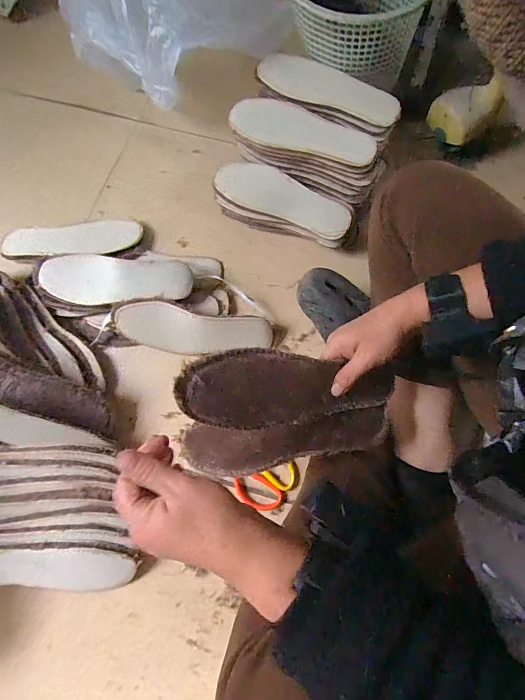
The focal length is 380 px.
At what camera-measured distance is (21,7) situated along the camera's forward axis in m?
0.872

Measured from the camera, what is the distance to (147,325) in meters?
0.640

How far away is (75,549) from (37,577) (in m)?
0.069

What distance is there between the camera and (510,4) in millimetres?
339

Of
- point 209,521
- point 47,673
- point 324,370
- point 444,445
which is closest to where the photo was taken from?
point 209,521

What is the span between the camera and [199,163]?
2.457 ft

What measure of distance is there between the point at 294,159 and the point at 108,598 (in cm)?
71.7

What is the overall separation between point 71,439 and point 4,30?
935 millimetres

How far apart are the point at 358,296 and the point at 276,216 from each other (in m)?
0.206

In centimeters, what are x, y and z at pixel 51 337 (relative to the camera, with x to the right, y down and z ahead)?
(-32.6, -2.9, 67.6)

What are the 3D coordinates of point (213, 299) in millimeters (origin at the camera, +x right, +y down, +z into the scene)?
(-74, -93, 667)

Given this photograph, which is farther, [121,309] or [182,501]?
[121,309]

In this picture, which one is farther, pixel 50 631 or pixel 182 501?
pixel 50 631

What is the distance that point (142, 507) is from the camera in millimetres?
314

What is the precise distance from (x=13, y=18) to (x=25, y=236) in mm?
557

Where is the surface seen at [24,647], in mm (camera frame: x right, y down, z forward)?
(-328, 420, 653)

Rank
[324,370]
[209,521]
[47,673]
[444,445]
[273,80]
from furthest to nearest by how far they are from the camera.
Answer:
[47,673], [273,80], [444,445], [324,370], [209,521]

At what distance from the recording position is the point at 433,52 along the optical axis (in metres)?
0.623

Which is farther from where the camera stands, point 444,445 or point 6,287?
point 6,287

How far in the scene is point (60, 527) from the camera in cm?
59.5

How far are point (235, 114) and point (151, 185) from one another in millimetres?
241

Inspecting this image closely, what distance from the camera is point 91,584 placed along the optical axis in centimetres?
60.6

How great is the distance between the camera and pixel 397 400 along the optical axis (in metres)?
0.490
